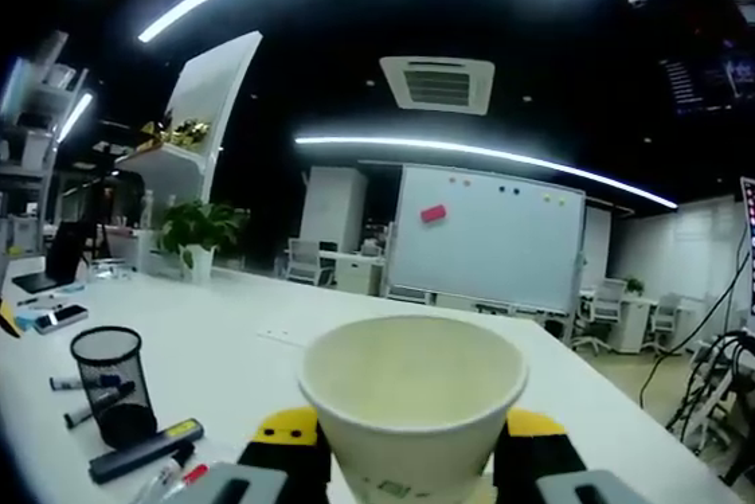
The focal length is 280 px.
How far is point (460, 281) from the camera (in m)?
1.27
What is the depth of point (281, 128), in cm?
369.4
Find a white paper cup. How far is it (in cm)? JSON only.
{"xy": [413, 394], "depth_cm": 10.9}
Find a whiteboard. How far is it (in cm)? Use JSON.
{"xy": [505, 245], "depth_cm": 123.5}
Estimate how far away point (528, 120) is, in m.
2.82
